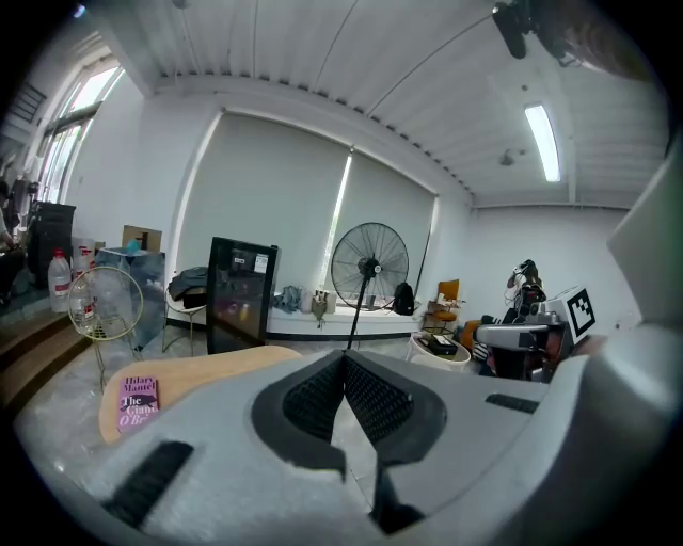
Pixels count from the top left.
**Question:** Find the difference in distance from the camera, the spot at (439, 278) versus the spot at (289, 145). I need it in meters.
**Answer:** 0.92 m

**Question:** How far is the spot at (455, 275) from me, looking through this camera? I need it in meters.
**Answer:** 2.73 m

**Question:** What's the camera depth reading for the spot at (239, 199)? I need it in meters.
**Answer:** 1.56 m

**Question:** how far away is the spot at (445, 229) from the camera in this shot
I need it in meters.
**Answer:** 2.48 m

